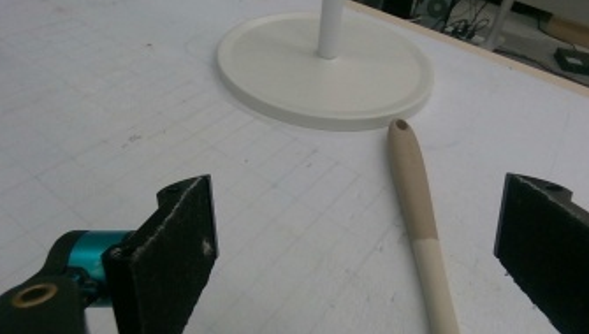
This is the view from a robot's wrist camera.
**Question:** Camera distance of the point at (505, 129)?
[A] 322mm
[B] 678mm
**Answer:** A

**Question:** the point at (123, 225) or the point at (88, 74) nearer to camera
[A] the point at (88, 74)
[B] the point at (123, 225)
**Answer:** B

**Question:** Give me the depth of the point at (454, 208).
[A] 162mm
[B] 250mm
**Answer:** B

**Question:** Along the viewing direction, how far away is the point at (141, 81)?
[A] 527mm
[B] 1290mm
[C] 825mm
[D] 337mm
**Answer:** D

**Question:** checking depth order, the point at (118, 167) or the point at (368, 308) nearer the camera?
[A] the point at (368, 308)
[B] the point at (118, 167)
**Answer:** A

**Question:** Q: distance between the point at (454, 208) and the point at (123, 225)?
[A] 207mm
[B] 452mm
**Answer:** A

